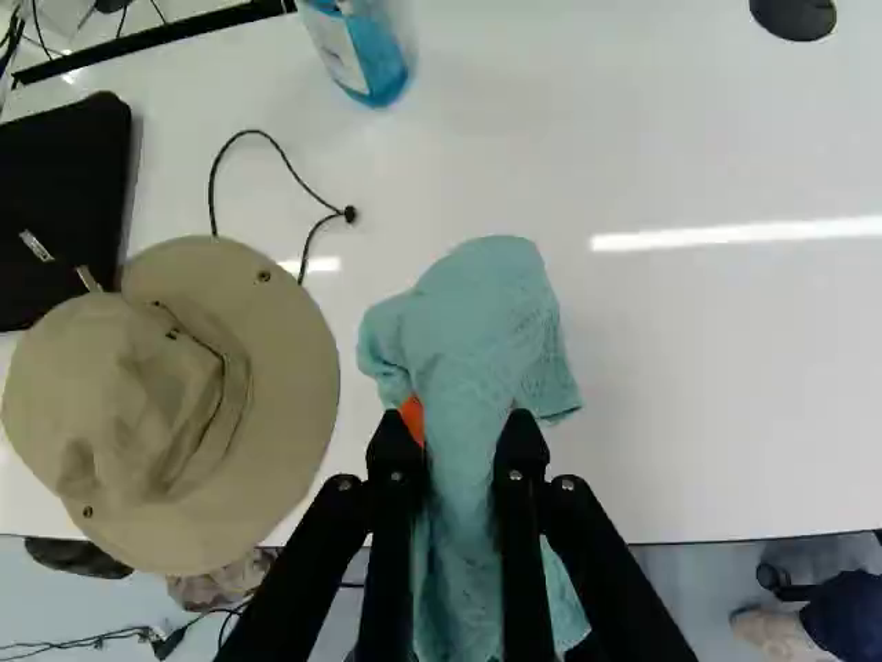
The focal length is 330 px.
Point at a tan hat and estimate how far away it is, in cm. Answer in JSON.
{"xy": [181, 400], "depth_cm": 25.7}
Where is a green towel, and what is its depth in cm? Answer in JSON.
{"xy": [484, 324], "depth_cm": 12.9}
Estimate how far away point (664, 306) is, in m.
0.295
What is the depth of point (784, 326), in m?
0.281
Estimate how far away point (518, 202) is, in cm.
32.5
